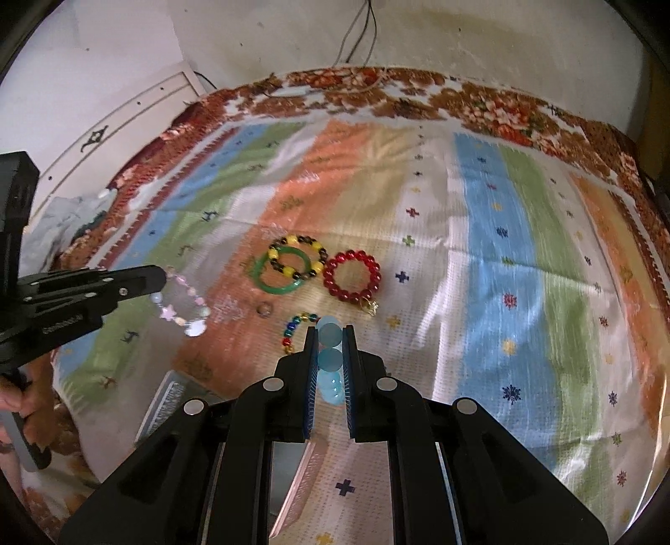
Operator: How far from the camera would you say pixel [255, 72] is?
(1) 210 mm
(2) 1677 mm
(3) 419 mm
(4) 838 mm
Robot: (4) 838 mm
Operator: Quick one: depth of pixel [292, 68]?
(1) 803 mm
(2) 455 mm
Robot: (1) 803 mm
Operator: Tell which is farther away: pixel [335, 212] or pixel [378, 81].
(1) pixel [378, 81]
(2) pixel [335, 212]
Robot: (1) pixel [378, 81]
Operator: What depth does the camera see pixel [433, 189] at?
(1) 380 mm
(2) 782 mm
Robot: (1) 380 mm
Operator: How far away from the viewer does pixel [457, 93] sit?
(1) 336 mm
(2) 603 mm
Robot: (2) 603 mm
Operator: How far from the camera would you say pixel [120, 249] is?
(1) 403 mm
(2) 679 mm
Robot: (1) 403 mm
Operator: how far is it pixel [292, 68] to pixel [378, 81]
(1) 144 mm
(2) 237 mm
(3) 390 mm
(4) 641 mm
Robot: (3) 390 mm
